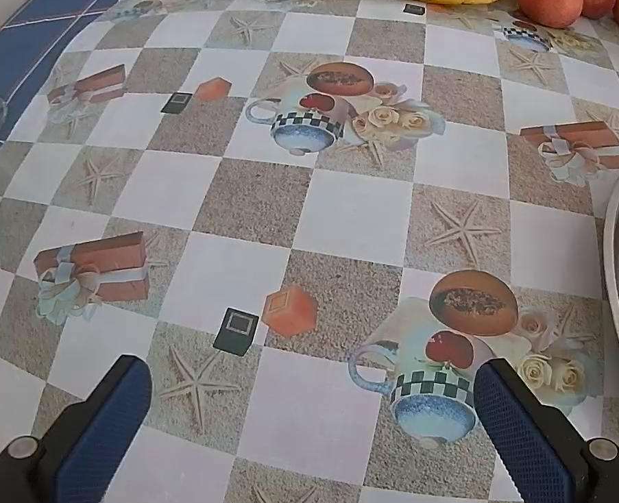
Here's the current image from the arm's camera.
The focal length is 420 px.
Operator: Depth estimate for pixel 502,366, please. Use millimetres.
Robot: Pixel 502,366 has a depth from the camera of 102 mm.
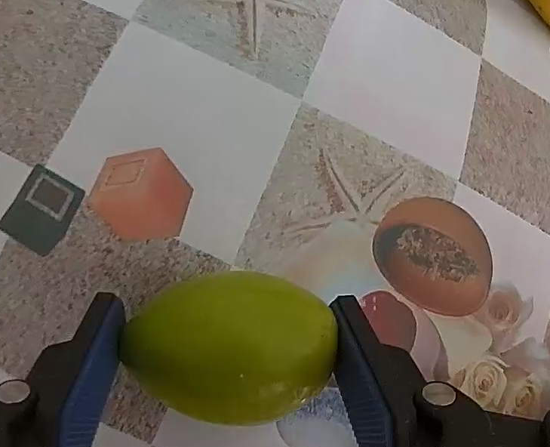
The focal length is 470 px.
Operator: Depth estimate for pixel 283,70, please. Use millimetres.
Robot: Pixel 283,70 has a depth from the camera of 157 mm.
